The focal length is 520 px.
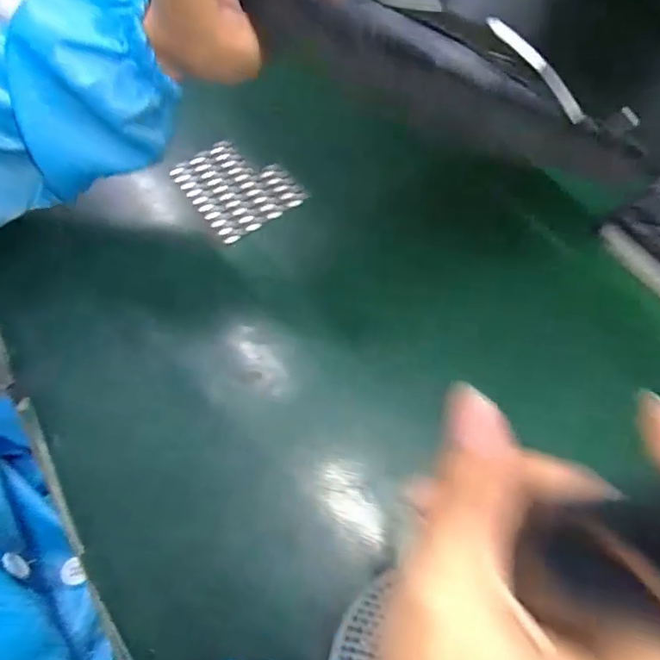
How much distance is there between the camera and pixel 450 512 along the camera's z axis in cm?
14.7

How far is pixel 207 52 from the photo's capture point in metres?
0.266

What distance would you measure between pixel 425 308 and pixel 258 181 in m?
0.173

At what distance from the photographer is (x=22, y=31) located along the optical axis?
0.290m

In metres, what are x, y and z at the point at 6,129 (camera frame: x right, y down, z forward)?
(-0.202, -0.125, 0.326)

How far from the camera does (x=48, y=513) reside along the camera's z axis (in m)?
0.383

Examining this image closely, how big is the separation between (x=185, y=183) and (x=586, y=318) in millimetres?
337

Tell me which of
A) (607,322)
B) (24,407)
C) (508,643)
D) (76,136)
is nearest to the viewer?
(508,643)

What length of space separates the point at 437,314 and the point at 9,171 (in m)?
0.321

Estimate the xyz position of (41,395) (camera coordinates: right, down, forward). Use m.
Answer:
(-0.198, 0.045, 0.359)

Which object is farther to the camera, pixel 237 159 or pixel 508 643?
pixel 237 159

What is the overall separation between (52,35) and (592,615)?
0.348 metres

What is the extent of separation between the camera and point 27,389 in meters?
0.361

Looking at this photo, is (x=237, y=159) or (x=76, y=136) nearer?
(x=76, y=136)

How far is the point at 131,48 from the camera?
279 millimetres

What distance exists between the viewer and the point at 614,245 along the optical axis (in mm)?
389

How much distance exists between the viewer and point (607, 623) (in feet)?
0.417

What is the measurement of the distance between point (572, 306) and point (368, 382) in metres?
0.166

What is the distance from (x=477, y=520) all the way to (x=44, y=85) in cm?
31.5

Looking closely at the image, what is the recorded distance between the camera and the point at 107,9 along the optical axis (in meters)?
0.287

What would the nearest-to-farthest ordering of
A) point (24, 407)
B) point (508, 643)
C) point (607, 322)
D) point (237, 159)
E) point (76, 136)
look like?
point (508, 643) < point (76, 136) < point (24, 407) < point (607, 322) < point (237, 159)

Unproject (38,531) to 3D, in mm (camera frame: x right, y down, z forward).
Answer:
(-213, 147, 381)
